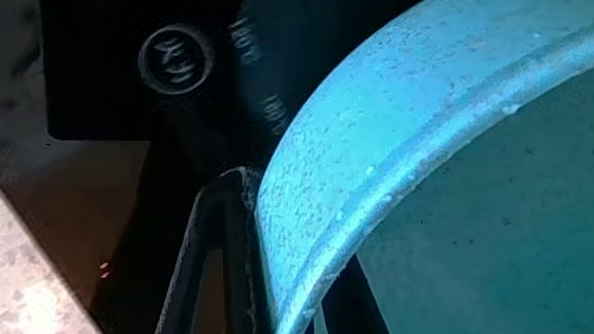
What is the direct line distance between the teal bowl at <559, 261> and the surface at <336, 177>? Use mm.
approx. 94 mm
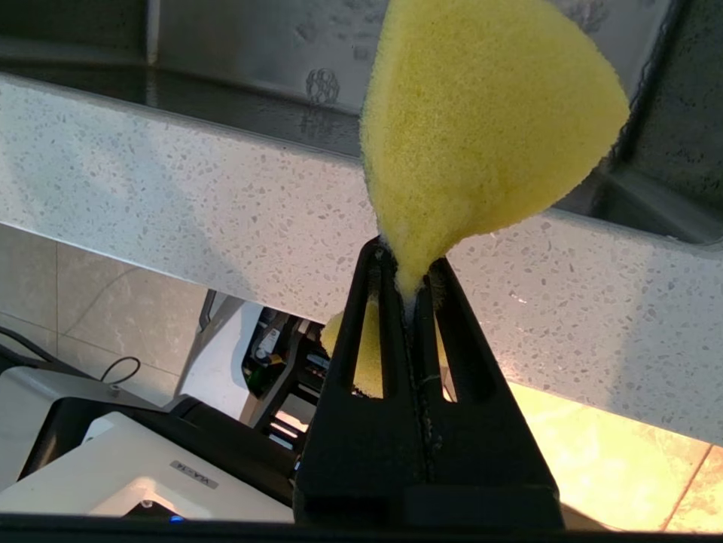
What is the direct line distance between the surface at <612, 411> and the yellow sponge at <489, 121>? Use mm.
approx. 242 mm
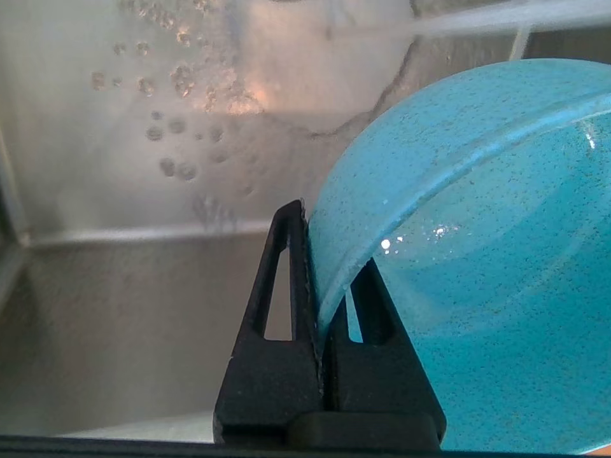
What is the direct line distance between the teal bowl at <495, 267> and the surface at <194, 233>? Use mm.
approx. 303 mm
